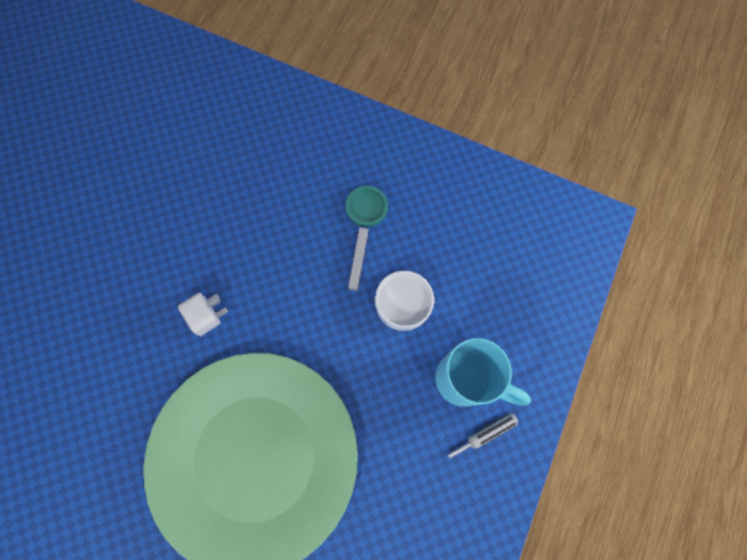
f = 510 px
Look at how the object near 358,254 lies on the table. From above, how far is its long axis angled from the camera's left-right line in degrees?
80 degrees
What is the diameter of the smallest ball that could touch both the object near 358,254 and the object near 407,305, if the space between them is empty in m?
0.026 meters
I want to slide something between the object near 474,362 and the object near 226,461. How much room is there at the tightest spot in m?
0.116 meters
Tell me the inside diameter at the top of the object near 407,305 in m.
0.070 meters
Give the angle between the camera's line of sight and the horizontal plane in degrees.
74 degrees
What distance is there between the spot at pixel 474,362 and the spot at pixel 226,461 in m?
0.329 meters
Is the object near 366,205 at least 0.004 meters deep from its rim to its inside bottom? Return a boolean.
true
